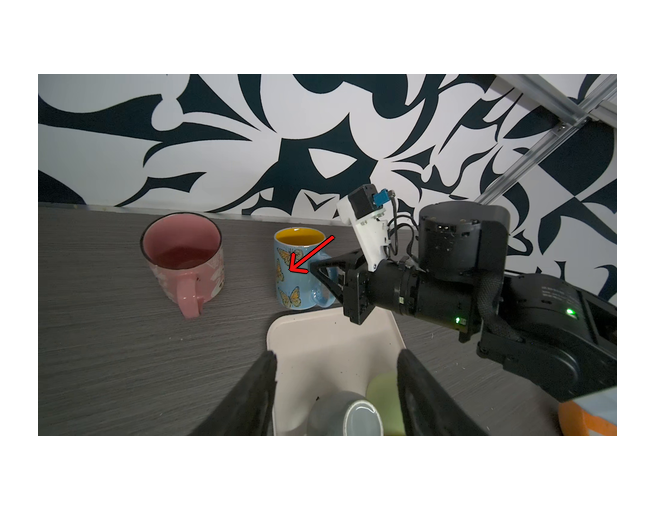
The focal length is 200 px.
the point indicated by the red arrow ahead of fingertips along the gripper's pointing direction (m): 0.189
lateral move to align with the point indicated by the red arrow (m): 0.061 left
